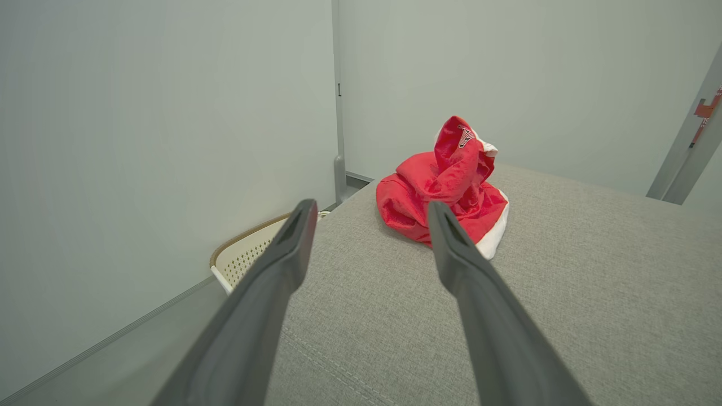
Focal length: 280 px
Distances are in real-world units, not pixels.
### Distance, the spot at (160, 117) to the spot at (147, 353)? Round it.
Straight line: 48 cm.

### Report the depth value at the spot at (160, 117). Round it.
Somewhere near 45 cm.

### Which of these two is further from the camera: the spot at (147, 353), the spot at (436, 375)?
The spot at (147, 353), it's more distant.

### Quick one: the spot at (246, 220) nearer the lens than the spot at (230, 122)? Yes or no?
no

### How far from the camera would you say the spot at (182, 116) is? Round it.
Its depth is about 48 cm.

### From the camera, how far is the spot at (590, 216)? Round it.
35 cm.

